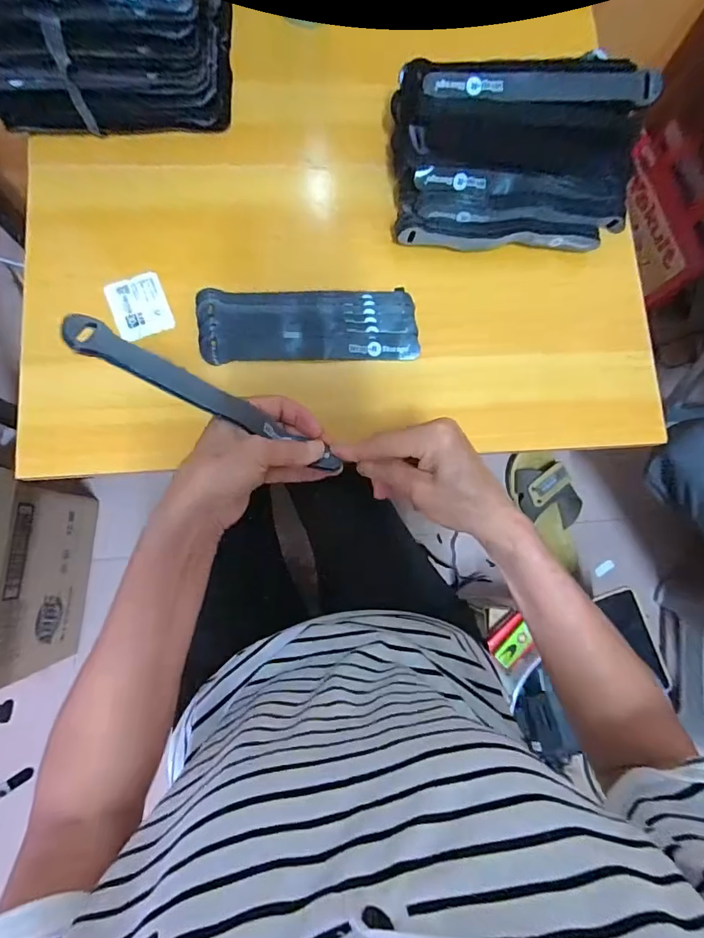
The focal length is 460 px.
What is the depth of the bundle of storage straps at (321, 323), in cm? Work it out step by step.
Opposite edges: (197, 327), (418, 327)
True span ≈ 20.8 cm
Span in the image = 418 − 197 = 221 px
Distance from the camera = focal length × true span ÷ span in the image = 460 × 20.8 ÷ 221 = 43.3 cm
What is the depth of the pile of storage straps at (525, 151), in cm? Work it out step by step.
Opposite edges: (391, 96), (659, 96)
True span ≈ 25.1 cm
Span in the image = 659 − 391 = 268 px
Distance from the camera = focal length × true span ÷ span in the image = 460 × 25.1 ÷ 268 = 43.1 cm
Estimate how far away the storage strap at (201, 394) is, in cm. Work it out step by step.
Opposite edges: (62, 323), (343, 465)
True span ≈ 21.4 cm
Span in the image = √((343 − 62)² + (465 − 323)²) = 315 px
Distance from the camera = focal length × true span ÷ span in the image = 460 × 21.4 ÷ 315 = 31.3 cm
